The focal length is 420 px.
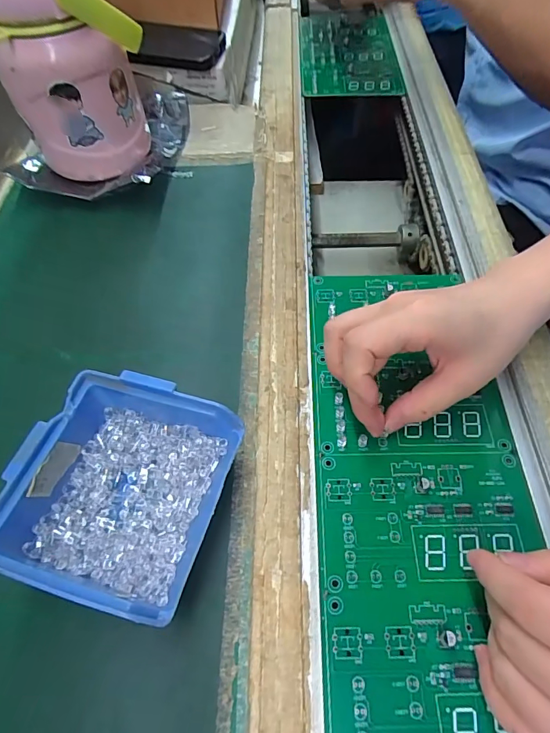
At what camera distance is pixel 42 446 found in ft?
0.712

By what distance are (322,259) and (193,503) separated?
0.350 m

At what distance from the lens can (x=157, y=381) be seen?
229 mm

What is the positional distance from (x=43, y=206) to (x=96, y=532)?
1.012 ft

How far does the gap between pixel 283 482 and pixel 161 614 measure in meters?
0.090

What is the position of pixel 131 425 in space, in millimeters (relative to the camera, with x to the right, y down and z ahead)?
(-84, 35, 252)

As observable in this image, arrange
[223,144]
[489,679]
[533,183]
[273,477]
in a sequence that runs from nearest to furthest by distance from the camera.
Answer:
[489,679], [273,477], [223,144], [533,183]

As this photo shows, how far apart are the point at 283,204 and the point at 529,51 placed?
0.298m

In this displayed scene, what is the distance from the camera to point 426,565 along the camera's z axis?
0.226m

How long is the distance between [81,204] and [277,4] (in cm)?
45.9

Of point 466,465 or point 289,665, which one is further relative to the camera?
point 466,465

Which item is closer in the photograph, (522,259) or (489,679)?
(489,679)

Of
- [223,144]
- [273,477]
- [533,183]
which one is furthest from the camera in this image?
[533,183]

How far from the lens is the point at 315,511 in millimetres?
240

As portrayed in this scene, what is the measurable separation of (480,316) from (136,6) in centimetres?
51.4

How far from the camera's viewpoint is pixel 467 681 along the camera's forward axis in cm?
19.7

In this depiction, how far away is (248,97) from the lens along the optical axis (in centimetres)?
60.7

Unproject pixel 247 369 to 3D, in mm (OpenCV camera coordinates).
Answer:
(-18, 2, 286)

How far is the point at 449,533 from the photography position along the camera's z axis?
9.23 inches

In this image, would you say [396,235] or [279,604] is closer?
[279,604]

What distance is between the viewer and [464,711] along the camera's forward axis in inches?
7.55

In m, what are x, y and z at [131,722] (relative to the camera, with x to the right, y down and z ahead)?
(-0.064, 0.159, 0.191)

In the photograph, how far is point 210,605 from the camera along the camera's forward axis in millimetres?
216
